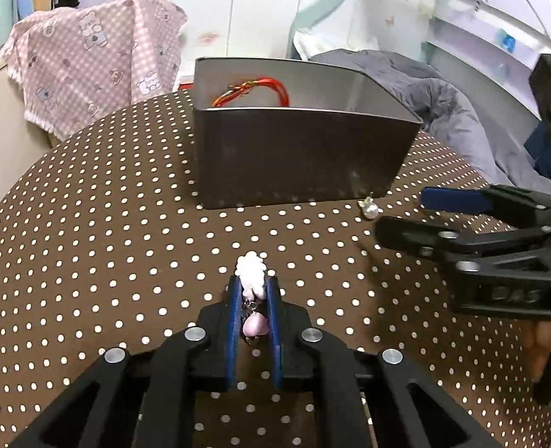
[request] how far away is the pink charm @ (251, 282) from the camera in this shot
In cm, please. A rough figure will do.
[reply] Around 11 centimetres
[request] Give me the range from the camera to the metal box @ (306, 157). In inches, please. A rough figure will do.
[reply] Around 6 inches
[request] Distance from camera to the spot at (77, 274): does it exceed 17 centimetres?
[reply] No
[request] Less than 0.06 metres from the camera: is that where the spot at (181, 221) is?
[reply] No
